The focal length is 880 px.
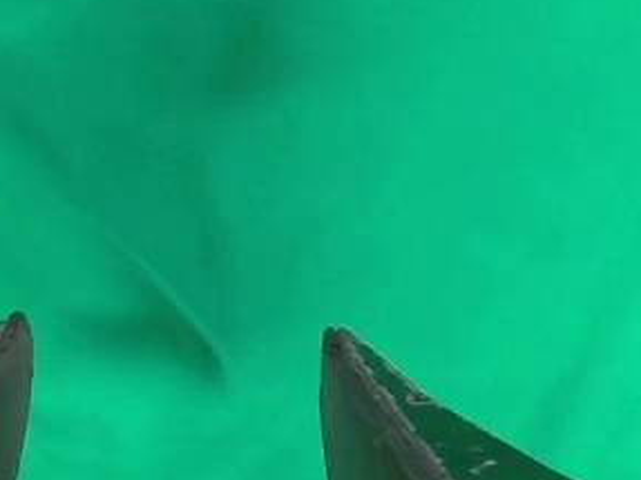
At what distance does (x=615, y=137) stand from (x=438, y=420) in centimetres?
20.8

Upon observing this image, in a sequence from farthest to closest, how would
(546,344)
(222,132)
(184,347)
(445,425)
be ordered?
1. (546,344)
2. (184,347)
3. (222,132)
4. (445,425)

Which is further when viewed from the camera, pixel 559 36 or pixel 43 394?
pixel 559 36

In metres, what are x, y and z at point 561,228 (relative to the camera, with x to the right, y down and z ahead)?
(0.077, -0.004, 0.295)

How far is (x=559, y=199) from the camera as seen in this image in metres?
0.290

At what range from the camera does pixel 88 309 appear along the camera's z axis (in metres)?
0.242

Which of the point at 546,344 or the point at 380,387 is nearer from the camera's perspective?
the point at 380,387

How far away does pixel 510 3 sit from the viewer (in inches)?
10.12

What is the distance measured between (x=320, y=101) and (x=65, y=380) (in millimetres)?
108

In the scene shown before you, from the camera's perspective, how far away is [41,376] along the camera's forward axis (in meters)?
0.244

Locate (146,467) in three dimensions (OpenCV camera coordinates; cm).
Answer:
(-5.4, 7.1, 26.9)

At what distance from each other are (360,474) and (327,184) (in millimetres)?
149

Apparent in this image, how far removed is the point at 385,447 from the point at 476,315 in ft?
0.664

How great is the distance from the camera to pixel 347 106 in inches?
9.83

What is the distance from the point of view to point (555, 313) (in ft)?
1.007

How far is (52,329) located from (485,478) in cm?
17.9

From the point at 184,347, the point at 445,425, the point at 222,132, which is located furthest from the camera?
the point at 184,347

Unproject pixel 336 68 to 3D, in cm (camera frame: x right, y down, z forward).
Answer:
(0.4, -4.7, 24.4)

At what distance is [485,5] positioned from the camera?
0.254m

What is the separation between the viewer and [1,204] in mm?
221

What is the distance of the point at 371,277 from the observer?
274mm

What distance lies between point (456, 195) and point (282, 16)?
81 millimetres

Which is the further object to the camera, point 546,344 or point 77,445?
point 546,344
